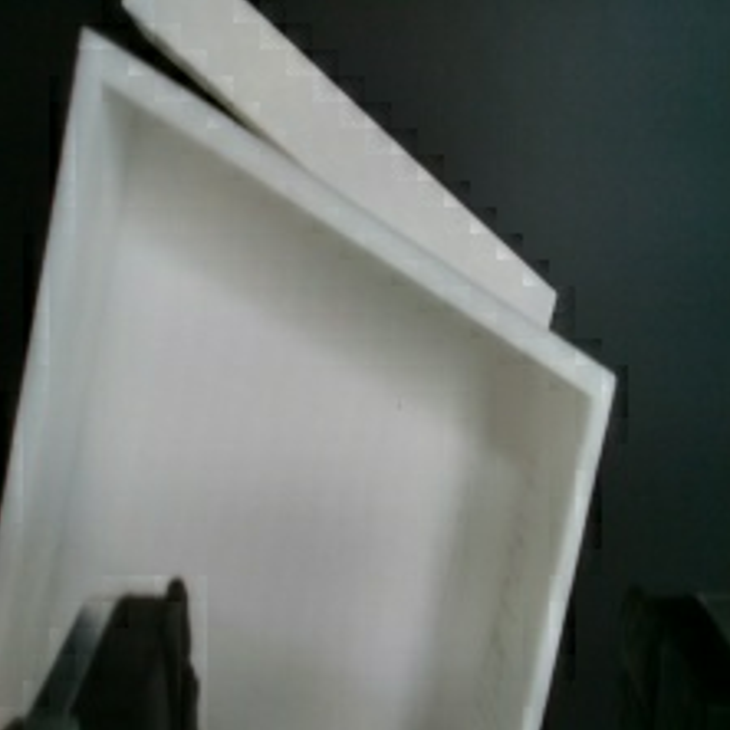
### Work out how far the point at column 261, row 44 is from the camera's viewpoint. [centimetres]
It's about 18.4 cm away.

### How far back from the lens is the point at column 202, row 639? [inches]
About 5.2 in.

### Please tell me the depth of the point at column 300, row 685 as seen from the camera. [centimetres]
Looks like 13.7 cm.

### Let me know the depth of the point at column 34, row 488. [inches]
Looks like 4.2 in.

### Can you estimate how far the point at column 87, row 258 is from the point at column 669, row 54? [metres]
My estimate is 0.244 m.

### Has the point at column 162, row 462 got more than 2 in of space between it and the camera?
Yes

